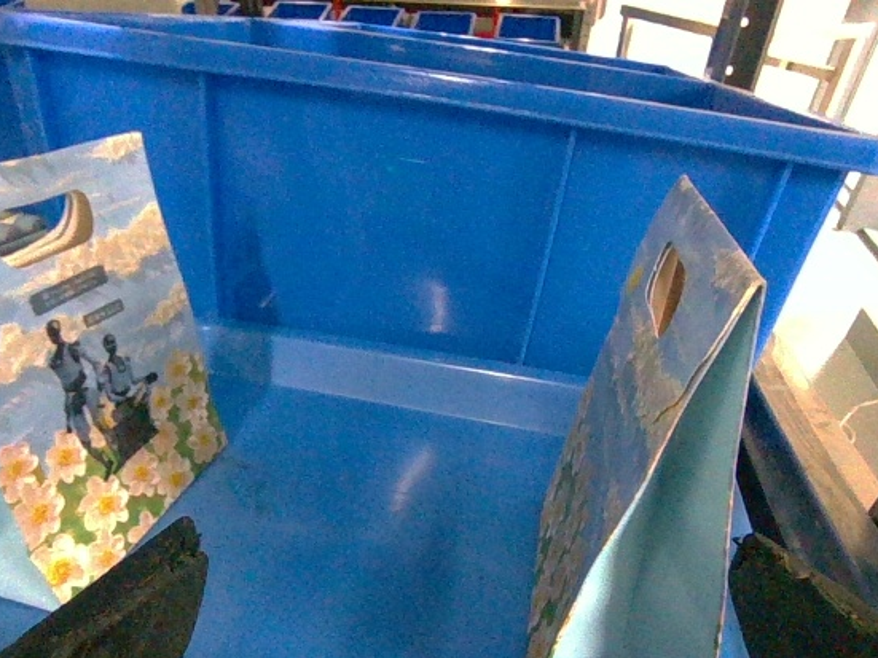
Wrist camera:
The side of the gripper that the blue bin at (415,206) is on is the left.
